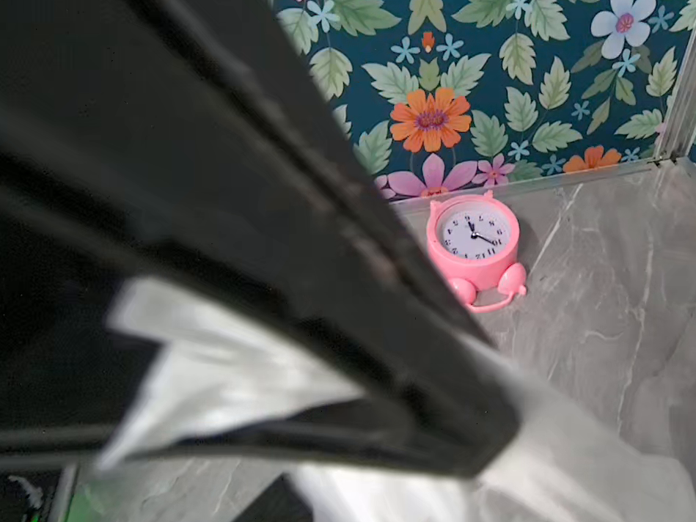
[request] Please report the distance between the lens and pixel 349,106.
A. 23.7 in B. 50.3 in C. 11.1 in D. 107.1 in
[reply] A
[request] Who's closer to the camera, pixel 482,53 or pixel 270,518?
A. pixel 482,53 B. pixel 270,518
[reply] B
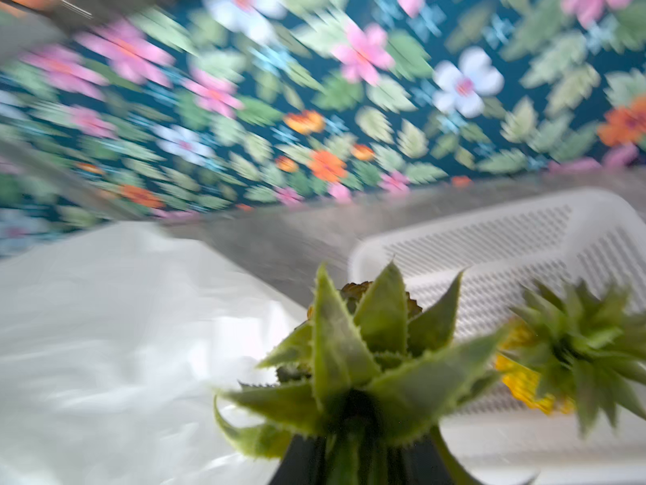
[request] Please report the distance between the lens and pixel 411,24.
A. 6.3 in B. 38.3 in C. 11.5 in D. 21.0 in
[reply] C
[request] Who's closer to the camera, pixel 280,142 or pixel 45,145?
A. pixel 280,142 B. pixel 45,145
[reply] A
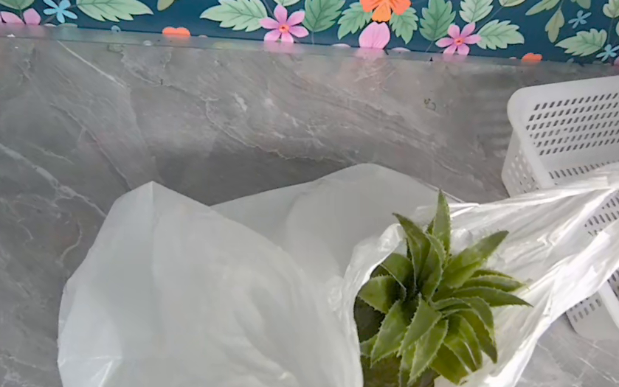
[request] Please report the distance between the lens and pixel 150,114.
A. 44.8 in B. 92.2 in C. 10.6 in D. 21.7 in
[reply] D
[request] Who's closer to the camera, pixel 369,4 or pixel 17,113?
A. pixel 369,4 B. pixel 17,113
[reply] B
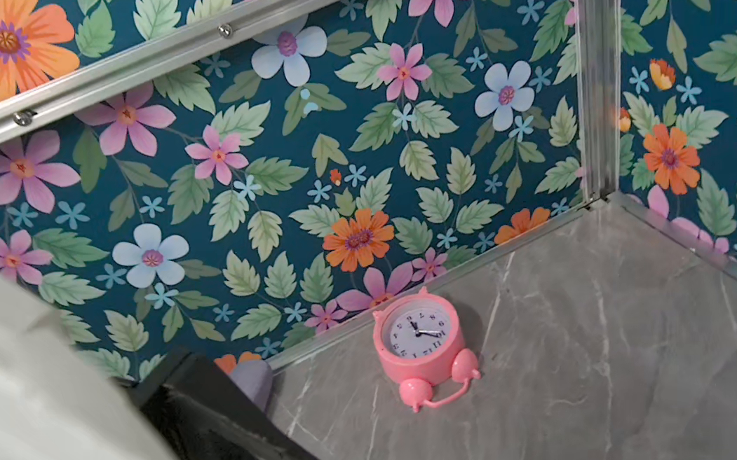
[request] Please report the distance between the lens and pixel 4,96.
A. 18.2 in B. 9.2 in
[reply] A
